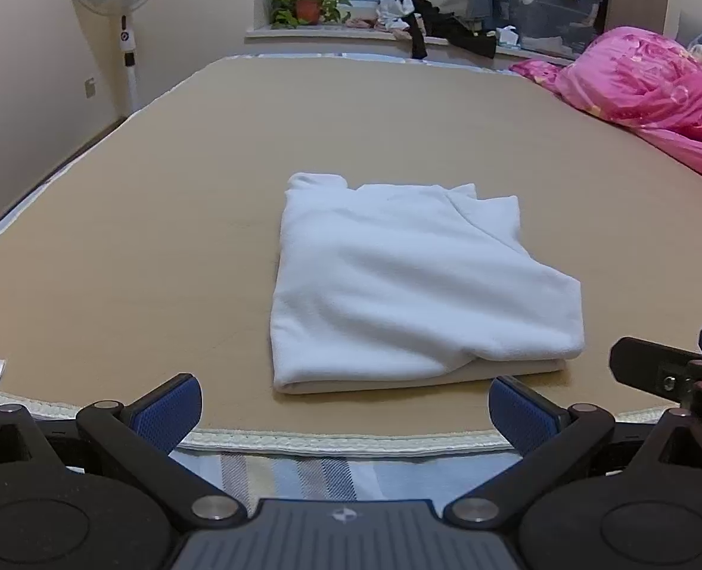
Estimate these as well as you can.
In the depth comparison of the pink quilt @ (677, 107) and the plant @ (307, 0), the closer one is the pink quilt.
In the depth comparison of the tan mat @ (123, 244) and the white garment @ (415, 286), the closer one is the white garment.
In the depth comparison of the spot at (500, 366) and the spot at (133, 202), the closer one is the spot at (500, 366).
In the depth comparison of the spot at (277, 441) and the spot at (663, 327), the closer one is the spot at (277, 441).
